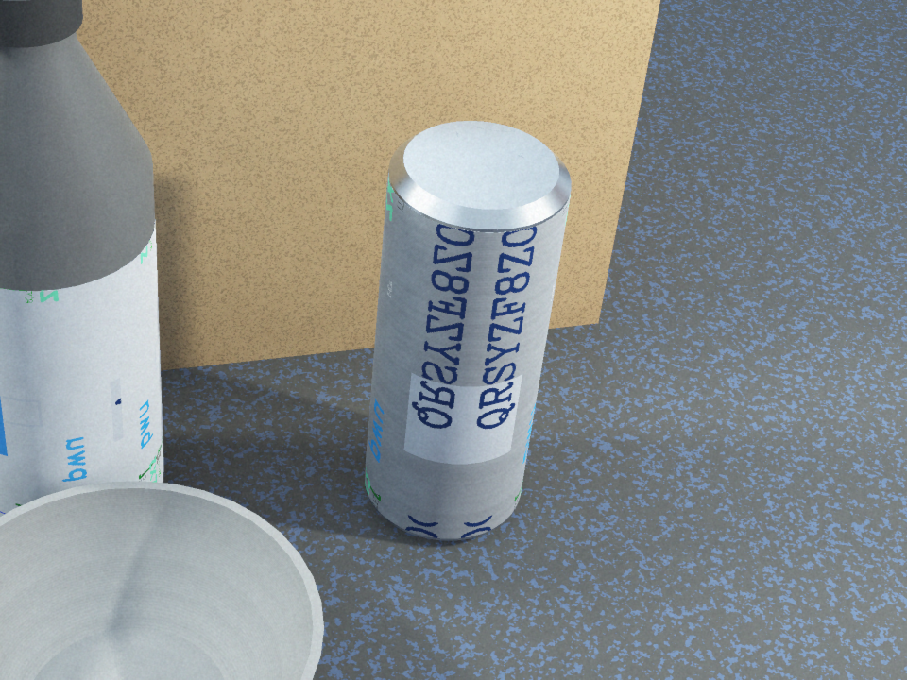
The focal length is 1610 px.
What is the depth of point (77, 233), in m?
0.424
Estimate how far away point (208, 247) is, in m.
0.552
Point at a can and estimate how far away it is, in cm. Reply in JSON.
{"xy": [462, 325], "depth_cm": 46.7}
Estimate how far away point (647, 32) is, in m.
0.543
